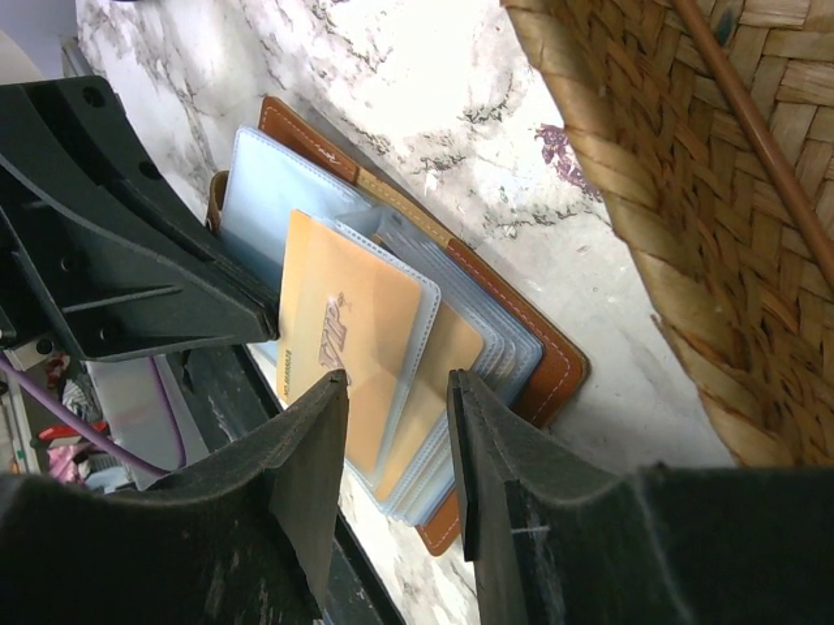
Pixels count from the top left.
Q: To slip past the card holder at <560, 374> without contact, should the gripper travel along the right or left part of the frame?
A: left
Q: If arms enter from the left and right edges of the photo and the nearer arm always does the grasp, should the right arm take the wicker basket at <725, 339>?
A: yes
